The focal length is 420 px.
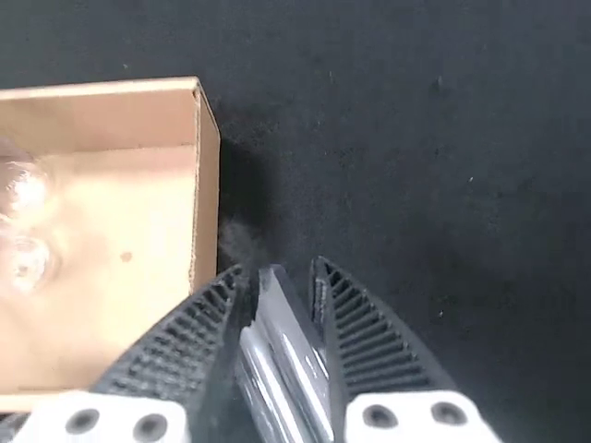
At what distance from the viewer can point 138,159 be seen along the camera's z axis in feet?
0.833

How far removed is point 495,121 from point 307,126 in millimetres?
106

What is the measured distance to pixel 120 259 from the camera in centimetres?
23.5

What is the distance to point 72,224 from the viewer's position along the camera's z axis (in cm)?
24.5

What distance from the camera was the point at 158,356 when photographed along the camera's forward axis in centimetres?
9.3

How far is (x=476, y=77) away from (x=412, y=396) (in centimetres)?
22.1

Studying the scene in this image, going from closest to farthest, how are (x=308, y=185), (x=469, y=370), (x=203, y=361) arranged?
1. (x=203, y=361)
2. (x=469, y=370)
3. (x=308, y=185)

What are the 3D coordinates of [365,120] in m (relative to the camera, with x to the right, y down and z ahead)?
(0.044, -0.056, 0.247)

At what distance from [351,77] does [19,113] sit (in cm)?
18.6

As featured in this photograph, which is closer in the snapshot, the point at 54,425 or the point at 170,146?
the point at 54,425

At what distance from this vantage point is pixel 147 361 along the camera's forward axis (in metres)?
0.091

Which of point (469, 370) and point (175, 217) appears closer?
point (469, 370)

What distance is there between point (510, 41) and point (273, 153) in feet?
0.516

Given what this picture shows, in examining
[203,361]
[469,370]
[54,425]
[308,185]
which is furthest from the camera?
[308,185]

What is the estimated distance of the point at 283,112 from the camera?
0.255 m

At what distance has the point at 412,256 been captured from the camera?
0.719 feet

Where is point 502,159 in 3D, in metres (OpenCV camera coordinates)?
(0.116, -0.031, 0.230)

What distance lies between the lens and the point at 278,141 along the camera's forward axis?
24.9 centimetres

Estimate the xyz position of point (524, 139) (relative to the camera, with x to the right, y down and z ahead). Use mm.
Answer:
(130, -42, 232)

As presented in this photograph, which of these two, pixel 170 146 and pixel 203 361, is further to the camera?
pixel 170 146

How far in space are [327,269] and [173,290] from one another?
0.124 meters

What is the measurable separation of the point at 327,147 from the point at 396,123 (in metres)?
0.042

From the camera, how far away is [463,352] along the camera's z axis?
7.96 inches
